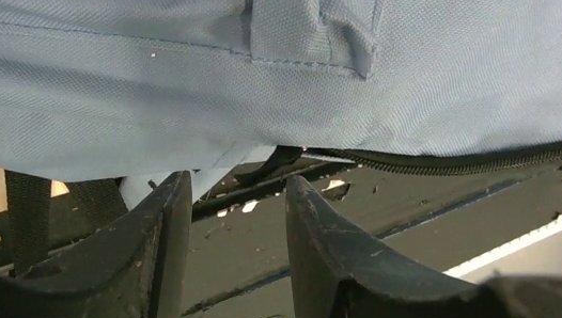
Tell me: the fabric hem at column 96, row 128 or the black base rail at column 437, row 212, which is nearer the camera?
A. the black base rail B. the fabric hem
B

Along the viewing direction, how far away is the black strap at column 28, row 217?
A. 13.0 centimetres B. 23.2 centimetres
B

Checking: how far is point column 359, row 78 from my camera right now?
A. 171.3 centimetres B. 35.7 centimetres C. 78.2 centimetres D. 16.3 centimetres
D

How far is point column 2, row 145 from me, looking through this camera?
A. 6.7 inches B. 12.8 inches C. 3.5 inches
A

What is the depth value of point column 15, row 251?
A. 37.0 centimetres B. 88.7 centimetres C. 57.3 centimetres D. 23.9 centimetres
D

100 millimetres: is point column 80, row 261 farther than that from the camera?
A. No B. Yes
A

